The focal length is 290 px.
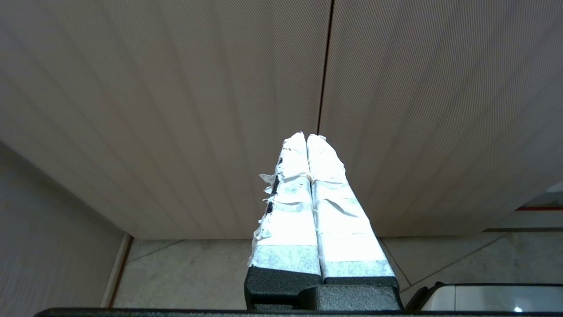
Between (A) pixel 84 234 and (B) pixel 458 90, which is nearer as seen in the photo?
(B) pixel 458 90

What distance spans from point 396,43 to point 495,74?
0.120 meters

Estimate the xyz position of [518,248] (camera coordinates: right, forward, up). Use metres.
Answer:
(0.610, 0.730, -0.226)

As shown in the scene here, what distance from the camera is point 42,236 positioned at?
50.6 cm

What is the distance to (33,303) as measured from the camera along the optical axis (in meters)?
0.485

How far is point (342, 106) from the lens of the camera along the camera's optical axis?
0.327m

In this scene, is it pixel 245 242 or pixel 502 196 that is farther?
pixel 245 242

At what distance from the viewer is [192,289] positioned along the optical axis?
2.297ft

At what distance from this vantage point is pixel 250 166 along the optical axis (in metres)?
0.430

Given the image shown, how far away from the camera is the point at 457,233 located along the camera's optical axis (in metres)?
0.693

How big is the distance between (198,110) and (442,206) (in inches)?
19.53

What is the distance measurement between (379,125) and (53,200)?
58.7 cm

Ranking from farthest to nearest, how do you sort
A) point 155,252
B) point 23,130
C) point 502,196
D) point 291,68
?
point 155,252
point 502,196
point 23,130
point 291,68

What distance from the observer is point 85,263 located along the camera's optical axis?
60.8 centimetres

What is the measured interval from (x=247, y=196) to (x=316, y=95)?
26.3 cm

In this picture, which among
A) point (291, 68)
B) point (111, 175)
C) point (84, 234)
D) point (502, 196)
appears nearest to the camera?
point (291, 68)

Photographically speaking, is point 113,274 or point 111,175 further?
point 113,274

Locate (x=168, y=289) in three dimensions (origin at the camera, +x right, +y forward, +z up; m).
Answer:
(-0.281, 0.701, -0.316)

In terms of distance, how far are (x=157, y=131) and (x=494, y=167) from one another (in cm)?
49.4

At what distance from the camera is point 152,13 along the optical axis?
238 millimetres

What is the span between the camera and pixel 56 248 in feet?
1.759

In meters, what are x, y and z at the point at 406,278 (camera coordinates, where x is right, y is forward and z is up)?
(0.305, 0.700, -0.290)

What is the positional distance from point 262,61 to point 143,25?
10.8 centimetres
